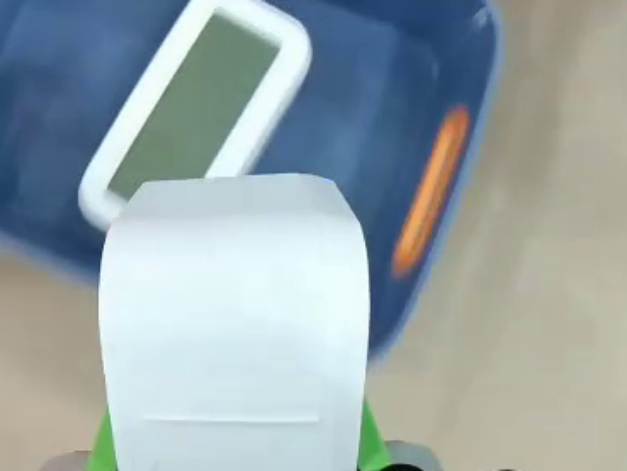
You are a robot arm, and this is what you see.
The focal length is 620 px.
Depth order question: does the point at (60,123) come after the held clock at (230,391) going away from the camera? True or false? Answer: true
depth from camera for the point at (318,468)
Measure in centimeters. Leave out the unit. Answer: 11.4
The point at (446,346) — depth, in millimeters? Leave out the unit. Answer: 365
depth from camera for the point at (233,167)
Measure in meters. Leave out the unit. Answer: 0.302
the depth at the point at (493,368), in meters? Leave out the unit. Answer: 0.367
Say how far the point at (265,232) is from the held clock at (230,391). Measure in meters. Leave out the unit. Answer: 0.030
